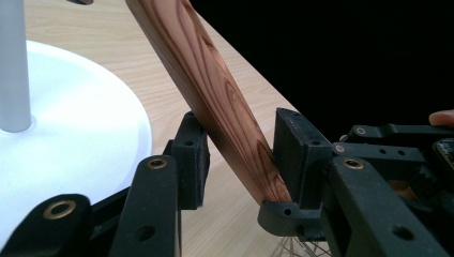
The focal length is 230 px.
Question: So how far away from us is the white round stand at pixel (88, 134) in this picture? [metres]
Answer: 0.199

